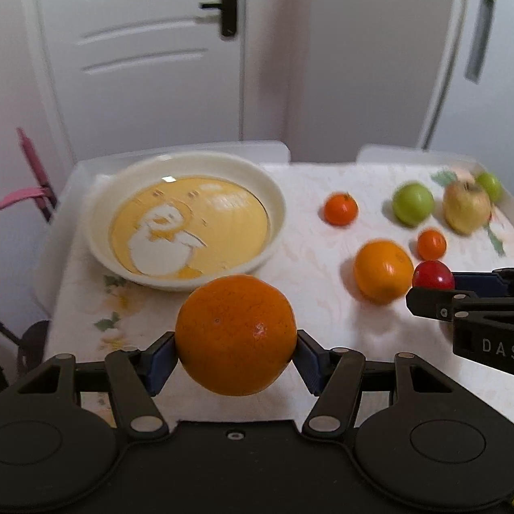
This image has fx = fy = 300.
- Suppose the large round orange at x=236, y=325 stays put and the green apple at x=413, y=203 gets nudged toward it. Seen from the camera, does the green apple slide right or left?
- Left.
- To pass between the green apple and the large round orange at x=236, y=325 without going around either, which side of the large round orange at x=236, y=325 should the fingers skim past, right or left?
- Right.
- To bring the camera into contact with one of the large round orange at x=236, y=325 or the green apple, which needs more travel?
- The green apple.
